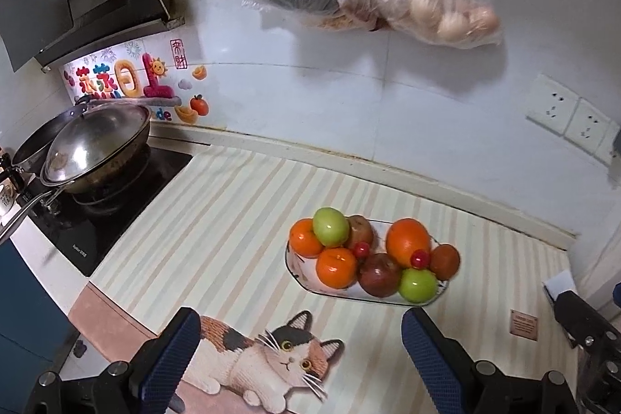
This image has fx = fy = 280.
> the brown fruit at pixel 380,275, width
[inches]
around 2.5 in
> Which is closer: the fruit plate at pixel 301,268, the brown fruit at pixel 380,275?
the brown fruit
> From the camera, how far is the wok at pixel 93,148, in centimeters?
around 45.5 cm
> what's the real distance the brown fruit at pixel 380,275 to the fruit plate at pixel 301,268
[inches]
around 5.2 in
